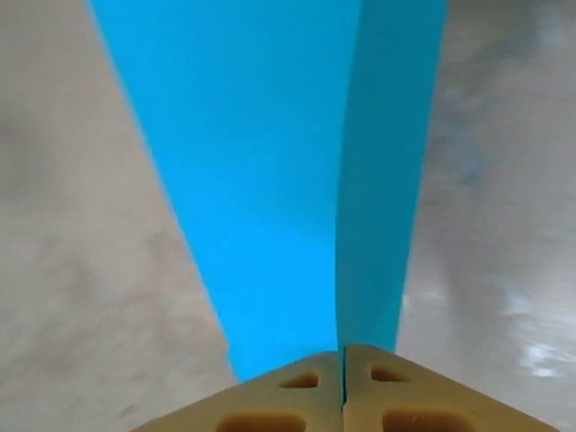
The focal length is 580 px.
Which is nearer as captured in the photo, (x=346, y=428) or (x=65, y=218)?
(x=346, y=428)

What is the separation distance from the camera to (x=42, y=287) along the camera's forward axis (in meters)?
0.365

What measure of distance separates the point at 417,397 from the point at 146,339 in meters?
0.254

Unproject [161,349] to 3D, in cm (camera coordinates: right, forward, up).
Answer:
(-6.2, 30.4, -6.6)

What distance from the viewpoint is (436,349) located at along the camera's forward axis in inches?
7.68

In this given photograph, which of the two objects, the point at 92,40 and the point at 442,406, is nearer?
the point at 442,406

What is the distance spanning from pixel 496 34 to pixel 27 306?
1.122 feet

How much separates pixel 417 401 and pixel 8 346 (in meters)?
0.419

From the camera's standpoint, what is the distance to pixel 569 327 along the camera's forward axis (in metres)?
0.162

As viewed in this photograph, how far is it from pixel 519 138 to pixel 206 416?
0.377ft

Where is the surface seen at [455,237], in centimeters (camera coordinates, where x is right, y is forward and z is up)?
(5.1, 17.5, -0.7)

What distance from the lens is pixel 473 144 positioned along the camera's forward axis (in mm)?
160

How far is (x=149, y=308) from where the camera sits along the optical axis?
297 mm

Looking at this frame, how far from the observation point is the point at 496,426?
67 mm

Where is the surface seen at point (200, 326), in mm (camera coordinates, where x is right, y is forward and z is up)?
(-39, 276, -50)

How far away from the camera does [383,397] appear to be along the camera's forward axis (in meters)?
0.076

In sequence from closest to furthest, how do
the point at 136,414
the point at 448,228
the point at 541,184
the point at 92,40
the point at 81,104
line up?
the point at 541,184, the point at 448,228, the point at 92,40, the point at 81,104, the point at 136,414

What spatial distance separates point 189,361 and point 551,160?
204 mm

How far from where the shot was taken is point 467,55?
0.151m

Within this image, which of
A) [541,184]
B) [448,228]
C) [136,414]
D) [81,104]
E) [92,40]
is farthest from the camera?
[136,414]

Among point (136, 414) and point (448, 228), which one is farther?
point (136, 414)

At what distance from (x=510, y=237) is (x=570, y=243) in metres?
0.017

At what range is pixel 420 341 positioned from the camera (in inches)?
7.81
